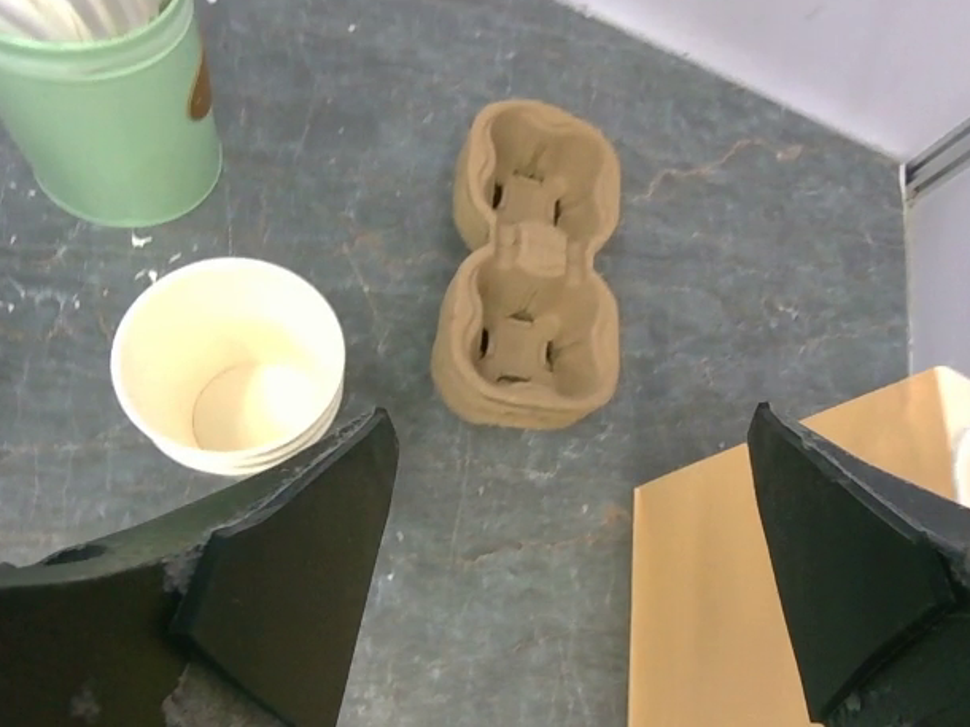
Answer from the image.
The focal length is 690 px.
Is the mint-green cup @ column 102, row 105 on the left or right of the gripper as seen in the photo?
The answer is left.
Does the white cup @ column 228, row 357 lie on the left-hand or right-hand side of the gripper?
The white cup @ column 228, row 357? left.
Is the white cup @ column 228, row 357 beyond where the jaws end up after a 7.3 centimeters advance along their pointing direction? Reply YES or NO.
YES
How far must I push the gripper forward so the fingertips line up with the mint-green cup @ column 102, row 105, in cm?
Approximately 21.8 centimeters.
